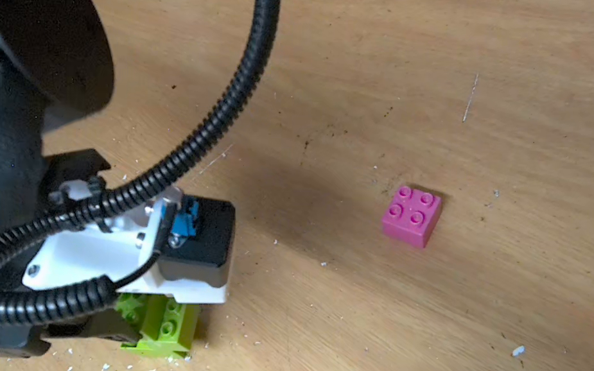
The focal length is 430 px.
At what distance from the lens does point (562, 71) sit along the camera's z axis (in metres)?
0.37

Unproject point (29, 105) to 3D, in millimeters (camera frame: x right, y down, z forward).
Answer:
(-81, -22, 131)

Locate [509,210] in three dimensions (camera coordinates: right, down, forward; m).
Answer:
(0.148, 0.018, 0.311)

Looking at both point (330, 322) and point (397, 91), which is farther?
point (397, 91)

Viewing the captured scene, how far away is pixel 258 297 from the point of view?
323 millimetres

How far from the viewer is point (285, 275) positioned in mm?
328

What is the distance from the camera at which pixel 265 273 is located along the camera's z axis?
33.4 cm

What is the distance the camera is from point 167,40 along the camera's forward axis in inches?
22.56

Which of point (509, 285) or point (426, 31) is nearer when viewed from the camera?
point (509, 285)

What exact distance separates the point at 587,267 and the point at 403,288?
0.364 feet

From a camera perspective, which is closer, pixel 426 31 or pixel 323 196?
pixel 323 196

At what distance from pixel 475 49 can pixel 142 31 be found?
0.42 metres

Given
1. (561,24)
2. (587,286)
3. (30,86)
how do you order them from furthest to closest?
(561,24) → (587,286) → (30,86)

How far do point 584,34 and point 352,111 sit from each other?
0.19 metres

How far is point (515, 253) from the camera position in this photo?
291 millimetres

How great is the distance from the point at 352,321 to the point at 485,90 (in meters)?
0.21

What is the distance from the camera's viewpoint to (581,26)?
1.283 ft

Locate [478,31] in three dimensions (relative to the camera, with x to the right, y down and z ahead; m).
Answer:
(0.163, -0.128, 0.422)

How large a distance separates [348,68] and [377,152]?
0.352 feet

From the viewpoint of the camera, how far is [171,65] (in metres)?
0.54

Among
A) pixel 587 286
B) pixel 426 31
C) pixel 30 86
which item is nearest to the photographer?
pixel 30 86

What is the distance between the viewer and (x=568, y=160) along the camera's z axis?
0.32 metres

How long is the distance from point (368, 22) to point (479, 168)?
20.9 centimetres
